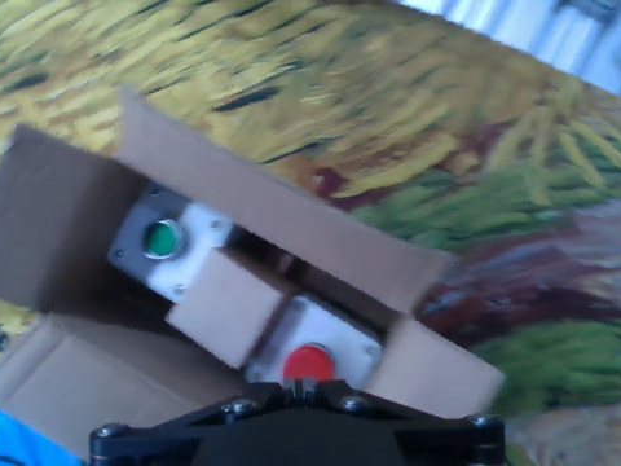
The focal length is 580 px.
The spot at pixel x=558, y=313 is how far from the camera? Reply in plain English.
=> The range from the camera to the spot at pixel x=558, y=313 is 46.4 cm.
I need to know: is the spot at pixel x=298, y=219 nearer the camera than the spot at pixel x=368, y=205 is?
=> yes
Does the spot at pixel x=106, y=313 lie beyond 25 cm of the camera?
=> yes
